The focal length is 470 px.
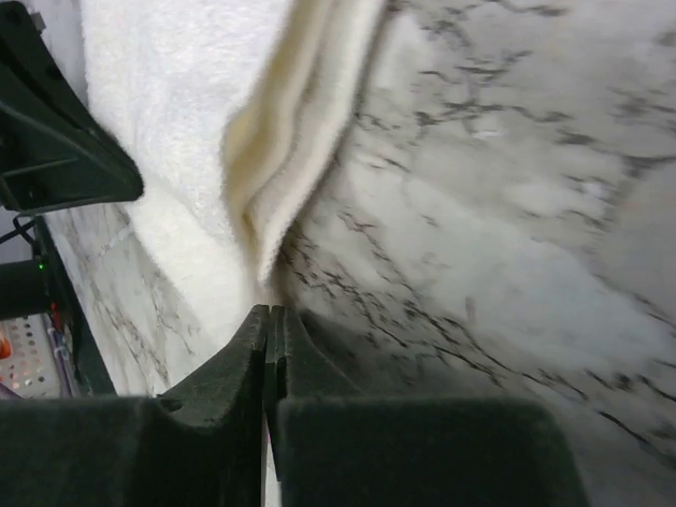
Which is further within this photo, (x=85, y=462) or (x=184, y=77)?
(x=184, y=77)

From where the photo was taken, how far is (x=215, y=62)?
13.3 cm

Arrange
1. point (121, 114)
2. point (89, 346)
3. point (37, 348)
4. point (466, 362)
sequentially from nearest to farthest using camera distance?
1. point (466, 362)
2. point (121, 114)
3. point (89, 346)
4. point (37, 348)

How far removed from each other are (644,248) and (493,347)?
34mm

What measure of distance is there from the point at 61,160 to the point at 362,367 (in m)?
0.189

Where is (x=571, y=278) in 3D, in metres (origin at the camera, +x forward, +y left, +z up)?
(0.085, -0.040, -0.004)

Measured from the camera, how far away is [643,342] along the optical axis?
78 millimetres

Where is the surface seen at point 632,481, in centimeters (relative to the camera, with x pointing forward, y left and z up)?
(8.2, -4.9, -3.9)

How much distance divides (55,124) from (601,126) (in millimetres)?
228

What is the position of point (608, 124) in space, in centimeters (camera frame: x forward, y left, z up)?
(7.7, -4.2, 2.0)

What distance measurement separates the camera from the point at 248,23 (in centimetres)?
11.9

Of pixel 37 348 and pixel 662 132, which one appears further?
pixel 37 348

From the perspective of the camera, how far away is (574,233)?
8.3cm

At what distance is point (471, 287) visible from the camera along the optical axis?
0.100 meters

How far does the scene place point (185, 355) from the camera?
9.14 inches

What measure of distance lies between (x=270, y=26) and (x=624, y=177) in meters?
0.085

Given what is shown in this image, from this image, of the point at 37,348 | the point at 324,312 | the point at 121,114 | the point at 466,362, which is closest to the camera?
the point at 466,362

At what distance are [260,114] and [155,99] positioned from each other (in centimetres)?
6.2

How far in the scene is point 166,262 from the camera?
20.3cm

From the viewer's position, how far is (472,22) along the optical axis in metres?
0.091

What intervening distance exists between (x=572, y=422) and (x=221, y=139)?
0.110 meters

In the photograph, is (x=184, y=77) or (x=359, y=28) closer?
(x=359, y=28)

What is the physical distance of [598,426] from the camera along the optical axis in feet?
0.279
